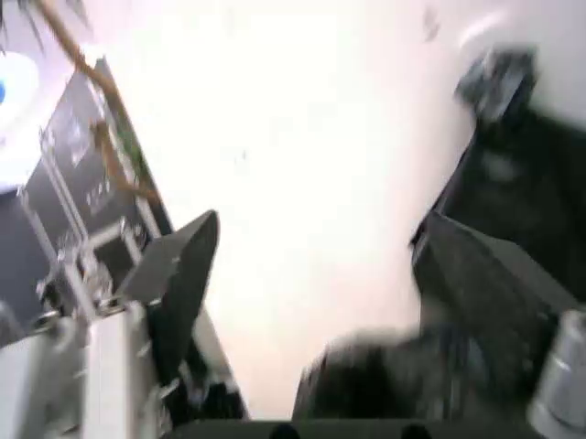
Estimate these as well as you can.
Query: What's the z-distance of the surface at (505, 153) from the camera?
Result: 369 millimeters
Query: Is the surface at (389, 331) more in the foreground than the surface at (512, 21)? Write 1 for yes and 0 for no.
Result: 0
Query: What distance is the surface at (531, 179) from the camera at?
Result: 359 millimeters
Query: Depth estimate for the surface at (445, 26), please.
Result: 386 millimeters
